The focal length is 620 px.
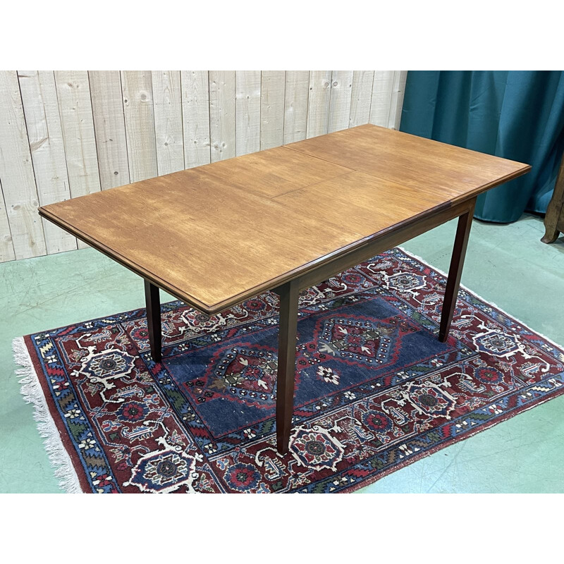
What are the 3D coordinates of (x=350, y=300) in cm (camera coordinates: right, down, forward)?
(34, 9, 311)

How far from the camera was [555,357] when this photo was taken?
8.97ft

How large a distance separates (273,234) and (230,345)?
35.4 inches

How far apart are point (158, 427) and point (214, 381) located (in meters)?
0.32

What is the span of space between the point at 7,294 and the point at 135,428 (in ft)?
4.07

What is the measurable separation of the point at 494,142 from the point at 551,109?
0.36 meters

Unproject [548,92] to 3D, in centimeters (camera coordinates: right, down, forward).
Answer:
(156, -111, 366)

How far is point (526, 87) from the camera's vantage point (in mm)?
3619

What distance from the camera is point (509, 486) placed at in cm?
209

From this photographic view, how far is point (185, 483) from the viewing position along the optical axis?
2.07 metres

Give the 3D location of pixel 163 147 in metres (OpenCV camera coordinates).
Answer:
(-0.67, -0.76, 3.53)

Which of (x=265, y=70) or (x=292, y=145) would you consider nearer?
(x=292, y=145)

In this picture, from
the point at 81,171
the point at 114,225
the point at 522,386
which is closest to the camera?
the point at 114,225

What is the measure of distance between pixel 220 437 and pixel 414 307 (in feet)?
4.17

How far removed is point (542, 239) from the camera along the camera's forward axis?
375cm

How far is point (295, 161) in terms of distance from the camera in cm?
259

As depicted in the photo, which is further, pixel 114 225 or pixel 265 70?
pixel 265 70

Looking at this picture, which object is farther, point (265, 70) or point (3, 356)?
point (265, 70)

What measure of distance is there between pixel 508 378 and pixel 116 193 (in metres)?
1.74

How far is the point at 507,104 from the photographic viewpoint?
3.68 metres

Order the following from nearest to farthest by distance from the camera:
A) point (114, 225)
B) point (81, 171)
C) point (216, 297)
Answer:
point (216, 297), point (114, 225), point (81, 171)

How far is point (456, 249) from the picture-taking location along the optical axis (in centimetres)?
266

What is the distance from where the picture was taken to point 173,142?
3541 mm
